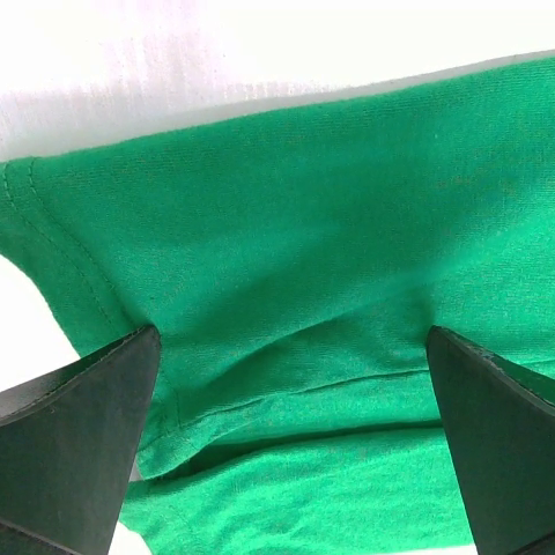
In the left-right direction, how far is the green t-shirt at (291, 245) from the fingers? right by 2 mm
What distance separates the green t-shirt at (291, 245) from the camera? 128 mm
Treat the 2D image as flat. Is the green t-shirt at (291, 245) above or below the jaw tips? above
